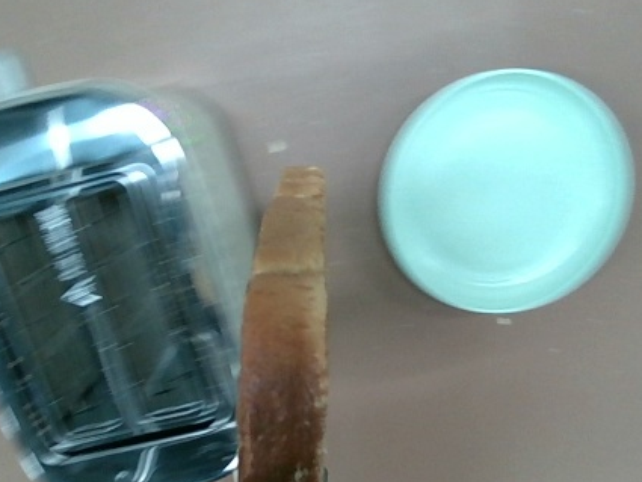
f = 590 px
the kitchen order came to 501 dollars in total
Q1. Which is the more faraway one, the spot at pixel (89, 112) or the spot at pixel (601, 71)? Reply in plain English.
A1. Between the spot at pixel (89, 112) and the spot at pixel (601, 71), the greater distance from the camera belongs to the spot at pixel (601, 71).

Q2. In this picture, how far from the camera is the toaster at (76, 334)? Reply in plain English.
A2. Relative to the camera, the toaster at (76, 334) sits at a depth of 33.7 centimetres.

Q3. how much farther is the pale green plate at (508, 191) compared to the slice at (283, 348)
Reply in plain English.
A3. The front-to-back separation from the slice at (283, 348) back to the pale green plate at (508, 191) is 38.6 centimetres.

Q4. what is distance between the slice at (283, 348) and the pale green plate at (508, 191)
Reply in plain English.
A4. Going straight from the slice at (283, 348) to the pale green plate at (508, 191) covers 42.4 centimetres.

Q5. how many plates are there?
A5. just one plate

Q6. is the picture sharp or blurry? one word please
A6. blurry

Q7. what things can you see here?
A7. there's a shiny toaster, a slice of bread and a pale green plate on a flat surface.

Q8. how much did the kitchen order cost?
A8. the kitchen order cost 501 dollars.

